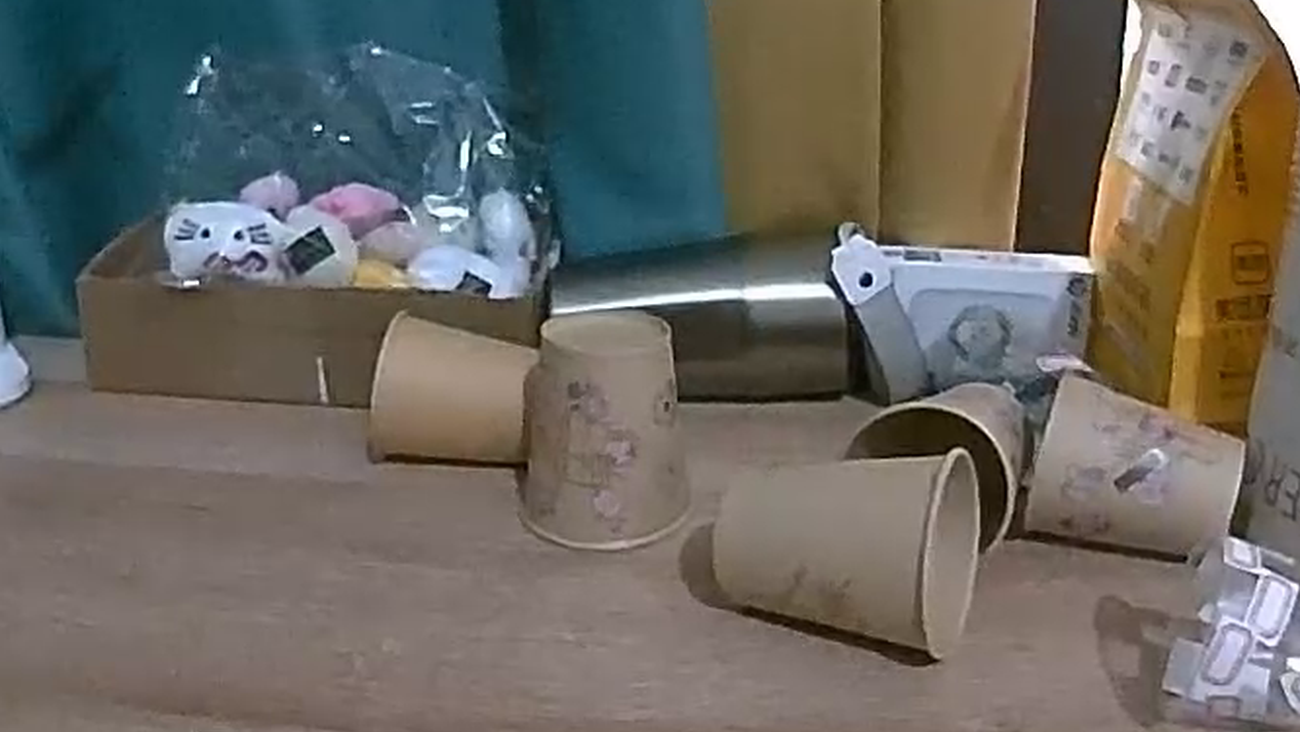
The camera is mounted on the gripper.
Let's figure out how wide the cup @ (604, 447) is. (in inches)
2.5 inches
From end to end, how long is the cup @ (604, 447), in inches?
3.9 inches
Can you tell me which is farther away, the cup @ (604, 447) or the cardboard box @ (203, 342)?
the cardboard box
